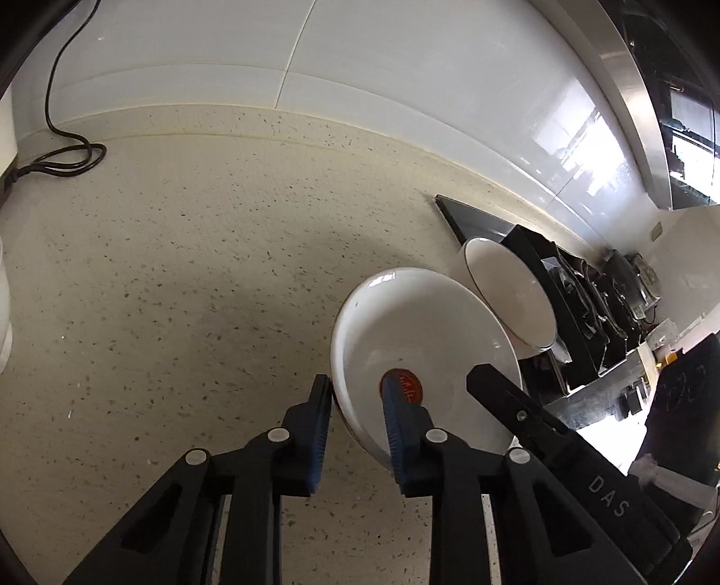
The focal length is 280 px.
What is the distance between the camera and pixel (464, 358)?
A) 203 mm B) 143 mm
B
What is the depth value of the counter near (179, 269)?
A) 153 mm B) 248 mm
A
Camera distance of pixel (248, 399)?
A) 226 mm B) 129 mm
B
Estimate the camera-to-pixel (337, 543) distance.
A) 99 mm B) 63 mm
A
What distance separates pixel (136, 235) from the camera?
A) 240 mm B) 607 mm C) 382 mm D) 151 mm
D
